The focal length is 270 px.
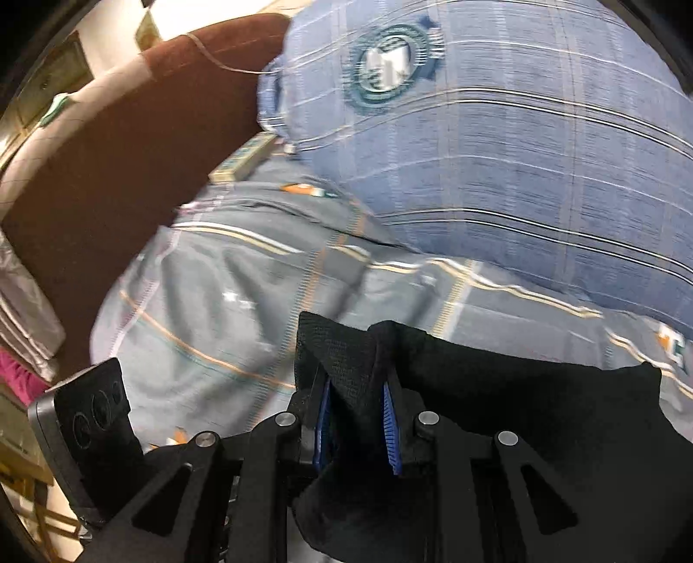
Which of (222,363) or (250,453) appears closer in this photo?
(250,453)

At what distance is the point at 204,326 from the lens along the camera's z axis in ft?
0.922

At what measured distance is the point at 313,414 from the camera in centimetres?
8.4

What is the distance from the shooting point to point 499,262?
32.5 cm

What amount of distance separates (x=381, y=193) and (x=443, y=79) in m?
0.190

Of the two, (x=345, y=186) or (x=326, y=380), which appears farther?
(x=345, y=186)

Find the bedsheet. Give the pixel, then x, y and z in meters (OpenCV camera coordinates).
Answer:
[216,325], at (-0.161, 0.033, 0.285)

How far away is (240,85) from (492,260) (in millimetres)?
585

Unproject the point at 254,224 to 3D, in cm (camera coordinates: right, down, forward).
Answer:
(-13.7, -10.1, 34.4)

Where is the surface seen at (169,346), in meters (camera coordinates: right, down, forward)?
(-0.219, 0.059, 0.260)

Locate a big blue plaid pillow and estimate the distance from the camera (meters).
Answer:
(519, 151), 0.226 meters

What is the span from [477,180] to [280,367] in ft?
1.070

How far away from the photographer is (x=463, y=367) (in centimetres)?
13.5

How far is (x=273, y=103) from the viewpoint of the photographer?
399 mm

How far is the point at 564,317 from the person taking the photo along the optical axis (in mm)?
256

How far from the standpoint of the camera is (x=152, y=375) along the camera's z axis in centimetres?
24.3

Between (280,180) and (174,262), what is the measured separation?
0.662 feet

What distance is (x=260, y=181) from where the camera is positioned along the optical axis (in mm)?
384

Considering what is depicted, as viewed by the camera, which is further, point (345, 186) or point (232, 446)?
point (345, 186)

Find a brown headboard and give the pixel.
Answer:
(129, 151)
